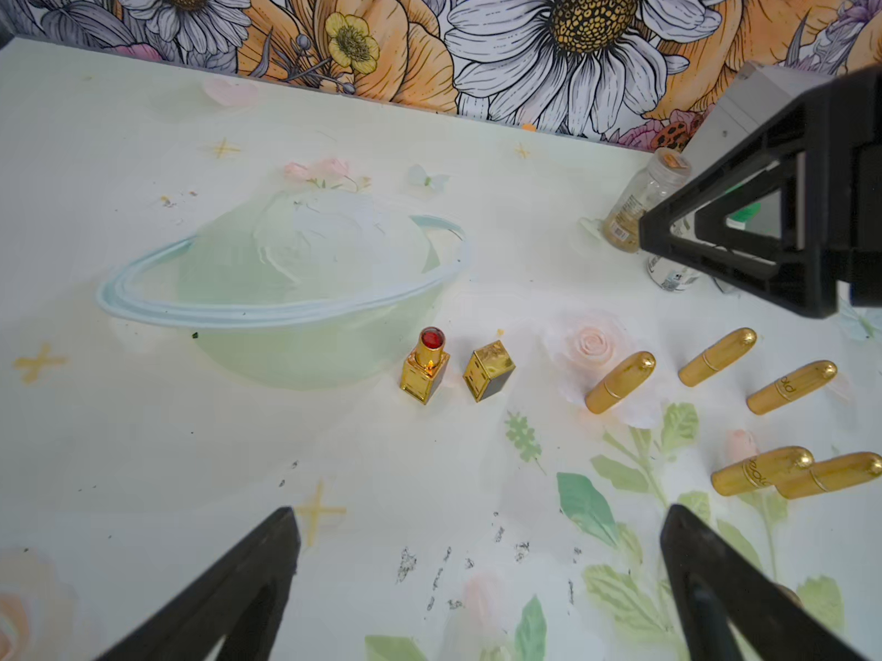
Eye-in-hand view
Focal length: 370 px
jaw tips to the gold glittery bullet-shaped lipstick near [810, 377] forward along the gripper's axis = 0.184 m
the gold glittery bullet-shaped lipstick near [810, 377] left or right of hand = right
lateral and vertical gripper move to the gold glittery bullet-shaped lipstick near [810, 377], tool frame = 0.262 m right, then 0.086 m down
